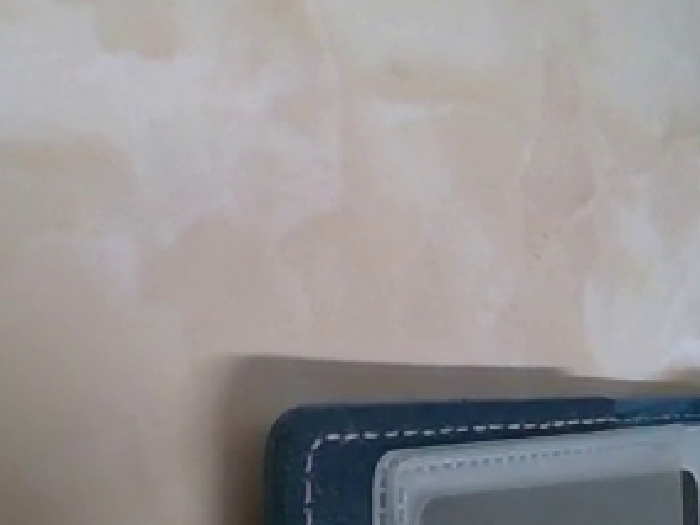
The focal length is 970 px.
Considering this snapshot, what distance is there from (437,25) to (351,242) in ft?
0.105

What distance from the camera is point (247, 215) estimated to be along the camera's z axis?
10.3 cm

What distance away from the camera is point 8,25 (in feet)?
0.286

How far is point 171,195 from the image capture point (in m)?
0.097

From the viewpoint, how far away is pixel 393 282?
0.381ft

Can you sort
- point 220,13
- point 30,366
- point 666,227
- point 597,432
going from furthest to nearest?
point 666,227 → point 597,432 → point 220,13 → point 30,366

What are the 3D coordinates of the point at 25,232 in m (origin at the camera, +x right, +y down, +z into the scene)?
(-0.029, -0.003, 0.085)

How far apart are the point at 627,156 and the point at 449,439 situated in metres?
0.063

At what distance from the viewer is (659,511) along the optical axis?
0.132 m

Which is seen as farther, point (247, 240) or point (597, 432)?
point (597, 432)

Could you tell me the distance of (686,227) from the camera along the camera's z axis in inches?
6.36

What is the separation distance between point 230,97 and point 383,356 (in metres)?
0.034

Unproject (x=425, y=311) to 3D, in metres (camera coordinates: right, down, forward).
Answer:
(0.009, 0.006, 0.119)

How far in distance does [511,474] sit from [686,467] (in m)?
0.037

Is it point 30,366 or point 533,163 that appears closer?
point 30,366

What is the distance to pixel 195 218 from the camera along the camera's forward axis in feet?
0.322

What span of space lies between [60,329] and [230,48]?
36 millimetres

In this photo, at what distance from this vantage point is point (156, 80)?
9.7 centimetres

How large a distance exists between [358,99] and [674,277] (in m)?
0.067

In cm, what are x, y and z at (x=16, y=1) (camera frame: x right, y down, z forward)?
(-3.0, -2.4, 8.8)

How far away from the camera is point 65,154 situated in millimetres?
89

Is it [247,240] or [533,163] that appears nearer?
[247,240]

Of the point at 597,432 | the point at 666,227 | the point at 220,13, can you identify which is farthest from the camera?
the point at 666,227
